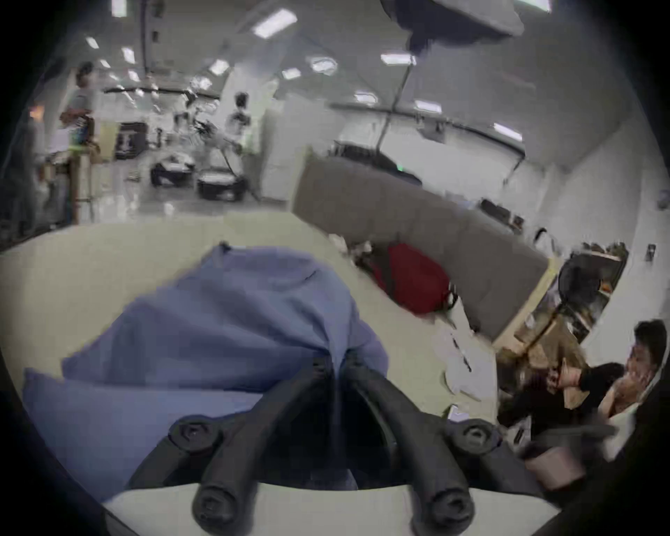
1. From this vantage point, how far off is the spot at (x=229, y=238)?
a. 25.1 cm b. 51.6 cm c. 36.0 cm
b
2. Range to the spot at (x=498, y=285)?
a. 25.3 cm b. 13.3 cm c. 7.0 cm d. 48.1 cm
d
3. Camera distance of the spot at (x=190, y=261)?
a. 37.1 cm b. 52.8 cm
a
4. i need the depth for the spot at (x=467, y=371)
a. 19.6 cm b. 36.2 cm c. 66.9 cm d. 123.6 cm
b
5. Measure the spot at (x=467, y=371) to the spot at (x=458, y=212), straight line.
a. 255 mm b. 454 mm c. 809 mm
b
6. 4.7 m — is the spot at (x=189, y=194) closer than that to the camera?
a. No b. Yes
b
